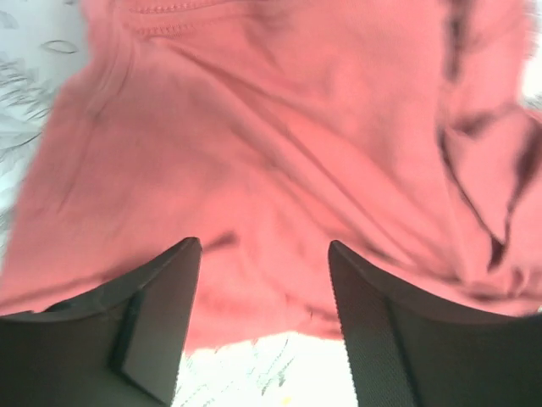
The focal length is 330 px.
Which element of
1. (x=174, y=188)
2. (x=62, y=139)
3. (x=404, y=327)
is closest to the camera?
(x=404, y=327)

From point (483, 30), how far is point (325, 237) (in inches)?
6.92

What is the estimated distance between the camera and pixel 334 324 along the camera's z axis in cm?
30.4

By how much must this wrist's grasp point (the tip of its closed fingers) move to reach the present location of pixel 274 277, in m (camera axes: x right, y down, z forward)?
(0.009, 0.034, 0.096)

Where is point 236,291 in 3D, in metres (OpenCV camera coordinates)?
(-0.020, 0.060, 0.237)

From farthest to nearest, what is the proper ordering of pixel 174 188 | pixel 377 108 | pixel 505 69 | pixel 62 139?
pixel 505 69 > pixel 377 108 > pixel 174 188 > pixel 62 139

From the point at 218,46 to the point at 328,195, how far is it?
0.12 metres

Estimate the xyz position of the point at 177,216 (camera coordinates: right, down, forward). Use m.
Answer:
(-0.050, 0.006, 0.192)

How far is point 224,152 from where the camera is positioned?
185mm

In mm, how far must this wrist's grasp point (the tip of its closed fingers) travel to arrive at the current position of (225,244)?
69

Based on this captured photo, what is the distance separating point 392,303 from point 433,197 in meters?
0.23

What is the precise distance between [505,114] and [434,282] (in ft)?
0.57

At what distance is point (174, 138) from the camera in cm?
17.1

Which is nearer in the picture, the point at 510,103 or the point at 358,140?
the point at 358,140

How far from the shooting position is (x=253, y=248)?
0.738ft

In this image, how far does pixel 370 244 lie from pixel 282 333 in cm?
10.5

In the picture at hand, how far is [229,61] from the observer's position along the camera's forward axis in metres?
0.17

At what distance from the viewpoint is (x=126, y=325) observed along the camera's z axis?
2.98 inches

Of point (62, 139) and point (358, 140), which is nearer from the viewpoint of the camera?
point (62, 139)

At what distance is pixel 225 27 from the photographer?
157 millimetres

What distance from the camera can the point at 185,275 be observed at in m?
0.13

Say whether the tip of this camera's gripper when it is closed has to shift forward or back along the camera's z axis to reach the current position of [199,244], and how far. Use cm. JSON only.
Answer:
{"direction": "forward", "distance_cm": 4.2}

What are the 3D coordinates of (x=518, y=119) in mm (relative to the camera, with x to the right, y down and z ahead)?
(215, -74, 277)

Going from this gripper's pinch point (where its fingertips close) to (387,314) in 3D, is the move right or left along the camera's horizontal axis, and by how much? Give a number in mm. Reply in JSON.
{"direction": "right", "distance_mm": 30}

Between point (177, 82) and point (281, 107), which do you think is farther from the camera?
point (281, 107)

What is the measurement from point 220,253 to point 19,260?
0.354 feet

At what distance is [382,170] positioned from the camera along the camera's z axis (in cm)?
24.0
